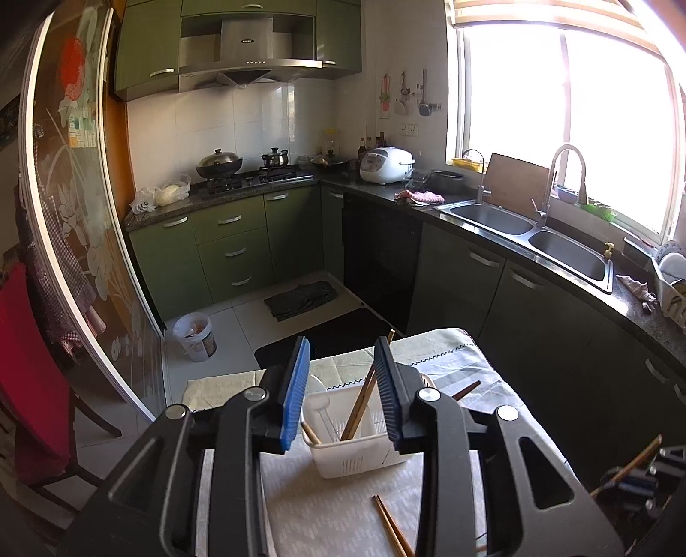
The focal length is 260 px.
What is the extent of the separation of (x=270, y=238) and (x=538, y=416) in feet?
5.817

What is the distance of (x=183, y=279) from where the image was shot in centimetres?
145.7

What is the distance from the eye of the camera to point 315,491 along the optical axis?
27.7 centimetres

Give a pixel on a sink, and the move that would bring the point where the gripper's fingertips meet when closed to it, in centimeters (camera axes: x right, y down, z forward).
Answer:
[528, 232], offset (77.1, -23.6, 74.5)

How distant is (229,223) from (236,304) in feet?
1.962

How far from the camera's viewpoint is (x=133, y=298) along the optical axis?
3.594 ft

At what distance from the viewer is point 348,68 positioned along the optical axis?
1.489 meters

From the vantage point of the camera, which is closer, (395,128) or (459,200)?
(459,200)

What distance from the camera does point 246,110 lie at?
161.4 centimetres

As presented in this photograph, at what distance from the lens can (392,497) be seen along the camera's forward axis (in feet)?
0.867

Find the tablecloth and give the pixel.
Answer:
[336,516]

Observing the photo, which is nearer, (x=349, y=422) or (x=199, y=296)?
(x=349, y=422)

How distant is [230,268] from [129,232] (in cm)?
71.1

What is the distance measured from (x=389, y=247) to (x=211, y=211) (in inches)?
40.48

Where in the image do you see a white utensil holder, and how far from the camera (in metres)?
(358, 452), 0.232 metres

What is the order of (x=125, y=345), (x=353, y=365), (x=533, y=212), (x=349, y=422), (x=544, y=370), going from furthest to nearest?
(x=533, y=212) → (x=125, y=345) → (x=544, y=370) → (x=353, y=365) → (x=349, y=422)

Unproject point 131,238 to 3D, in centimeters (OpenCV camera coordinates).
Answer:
(-118.8, -23.8, 114.1)

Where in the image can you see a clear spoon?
[320,405]

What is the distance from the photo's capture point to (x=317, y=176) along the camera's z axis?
1689 mm

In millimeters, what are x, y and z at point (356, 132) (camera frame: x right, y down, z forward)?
(125, -1174, 1857)

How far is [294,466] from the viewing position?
1.017 ft
